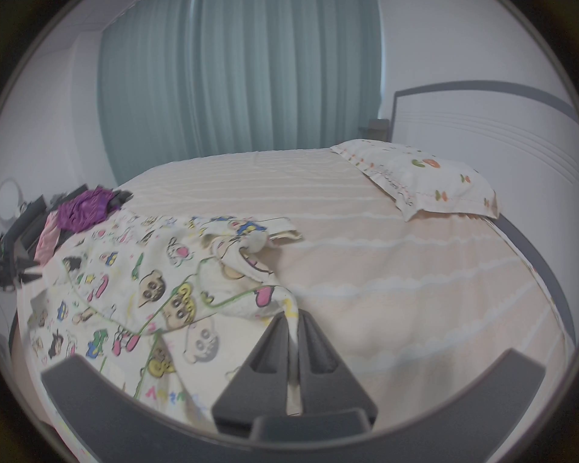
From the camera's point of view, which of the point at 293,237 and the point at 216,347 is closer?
the point at 216,347

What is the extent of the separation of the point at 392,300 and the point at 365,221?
15.0cm

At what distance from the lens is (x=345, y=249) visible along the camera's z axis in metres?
0.204

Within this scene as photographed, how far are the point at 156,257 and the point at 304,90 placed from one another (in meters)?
1.451

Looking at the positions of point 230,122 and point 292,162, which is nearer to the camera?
point 292,162

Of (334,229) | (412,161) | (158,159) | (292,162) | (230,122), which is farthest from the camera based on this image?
(158,159)

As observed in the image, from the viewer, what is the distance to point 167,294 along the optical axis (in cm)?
13.9

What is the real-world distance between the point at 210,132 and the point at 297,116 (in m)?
0.802

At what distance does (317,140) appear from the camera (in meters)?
1.239

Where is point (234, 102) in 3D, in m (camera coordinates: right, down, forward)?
(-0.465, -1.092, 1.046)

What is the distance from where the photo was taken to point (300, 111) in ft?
3.589

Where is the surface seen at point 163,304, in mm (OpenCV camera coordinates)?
(-133, 77, 127)

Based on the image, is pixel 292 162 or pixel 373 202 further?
pixel 292 162

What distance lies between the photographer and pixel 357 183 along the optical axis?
403 millimetres

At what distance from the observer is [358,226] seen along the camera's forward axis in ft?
0.802

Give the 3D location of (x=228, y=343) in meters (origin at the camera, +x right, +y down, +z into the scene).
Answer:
(-0.049, 0.089, 0.104)

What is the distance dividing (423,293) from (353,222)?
0.499 ft

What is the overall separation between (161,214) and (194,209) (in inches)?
3.88

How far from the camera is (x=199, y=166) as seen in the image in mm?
770

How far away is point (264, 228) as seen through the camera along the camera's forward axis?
0.690 feet

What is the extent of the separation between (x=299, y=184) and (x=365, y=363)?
0.392 m

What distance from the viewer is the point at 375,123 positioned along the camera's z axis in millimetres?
1007

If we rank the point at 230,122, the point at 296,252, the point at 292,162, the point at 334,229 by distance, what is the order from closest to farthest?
the point at 296,252
the point at 334,229
the point at 292,162
the point at 230,122
